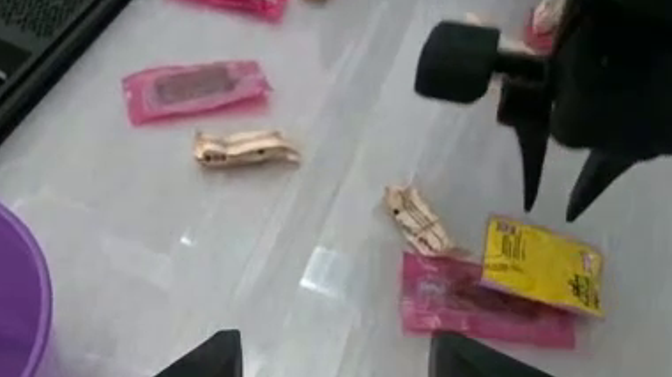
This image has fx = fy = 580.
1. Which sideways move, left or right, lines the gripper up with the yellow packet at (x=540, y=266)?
right
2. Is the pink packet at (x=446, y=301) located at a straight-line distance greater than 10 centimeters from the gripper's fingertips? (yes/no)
Yes.
